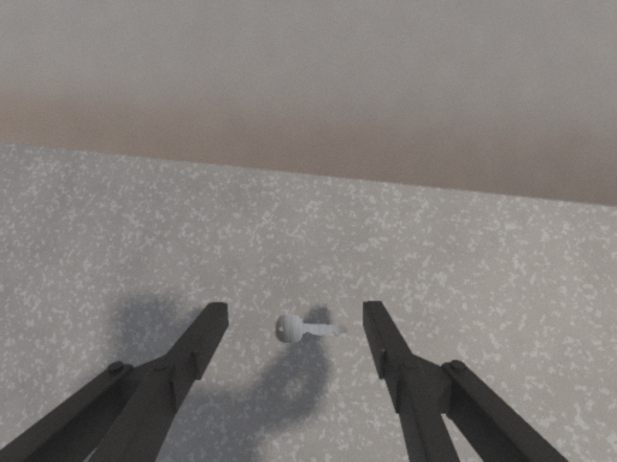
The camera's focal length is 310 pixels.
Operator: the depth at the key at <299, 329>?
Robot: ~20.8 cm
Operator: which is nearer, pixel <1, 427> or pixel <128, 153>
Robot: pixel <1, 427>
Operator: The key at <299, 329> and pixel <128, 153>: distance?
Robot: ~35.0 cm
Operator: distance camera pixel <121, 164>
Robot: ~26.5 cm
